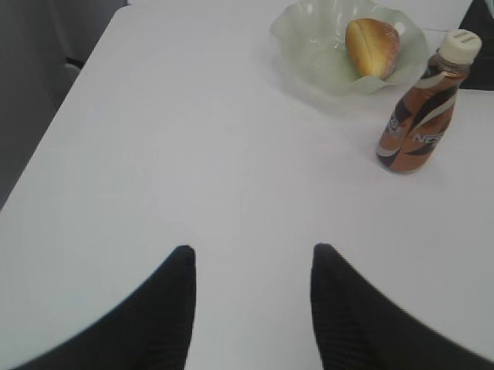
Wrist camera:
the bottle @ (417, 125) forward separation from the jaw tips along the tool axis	11.2in.
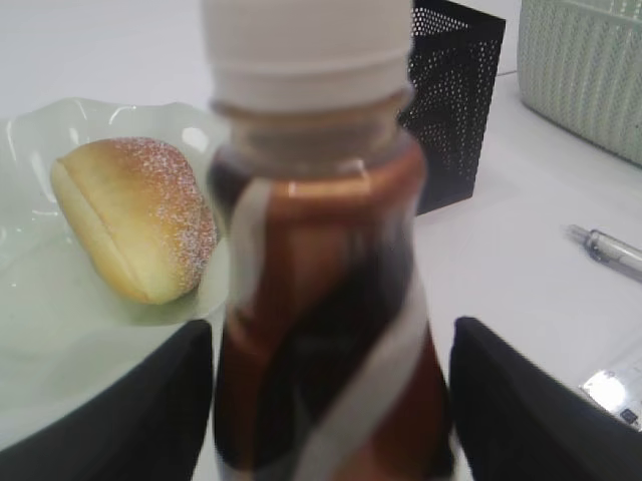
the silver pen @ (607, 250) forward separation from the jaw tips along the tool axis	5.4in.
